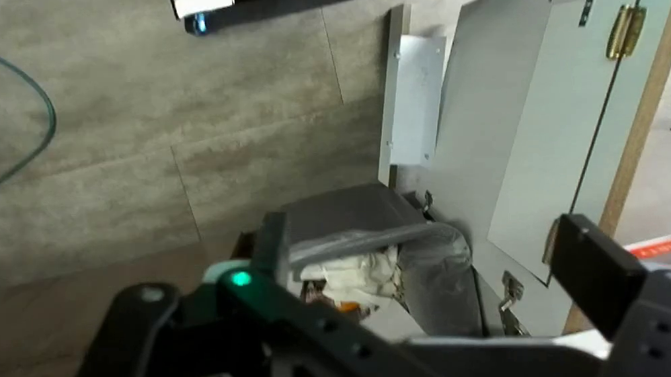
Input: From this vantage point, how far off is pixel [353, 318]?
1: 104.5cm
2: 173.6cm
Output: 1: 104.5cm
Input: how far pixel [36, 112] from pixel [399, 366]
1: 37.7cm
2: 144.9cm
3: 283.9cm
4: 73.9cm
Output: 2: 144.9cm
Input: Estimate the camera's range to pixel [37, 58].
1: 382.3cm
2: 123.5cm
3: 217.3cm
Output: 2: 123.5cm
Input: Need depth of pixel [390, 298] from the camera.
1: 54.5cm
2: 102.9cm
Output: 2: 102.9cm
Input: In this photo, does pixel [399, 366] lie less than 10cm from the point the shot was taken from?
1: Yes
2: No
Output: 1: Yes
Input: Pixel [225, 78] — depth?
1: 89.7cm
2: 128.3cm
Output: 2: 128.3cm
